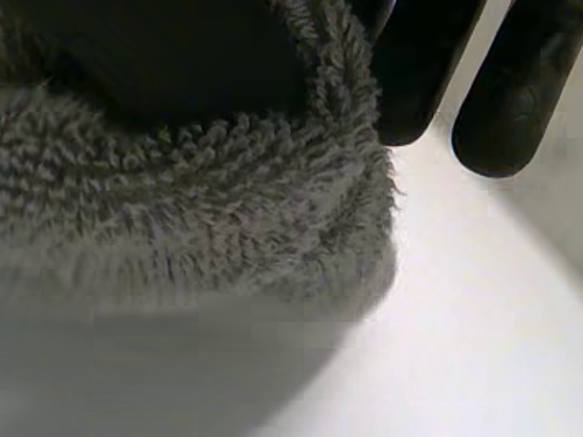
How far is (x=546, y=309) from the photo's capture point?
519mm

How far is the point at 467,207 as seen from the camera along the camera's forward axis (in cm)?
54.9

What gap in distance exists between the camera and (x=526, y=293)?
519mm

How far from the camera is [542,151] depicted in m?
0.61

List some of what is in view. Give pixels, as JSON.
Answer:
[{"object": "towel", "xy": [25, 181]}]

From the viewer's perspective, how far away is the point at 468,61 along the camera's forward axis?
0.63m

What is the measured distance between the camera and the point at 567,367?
0.48 m
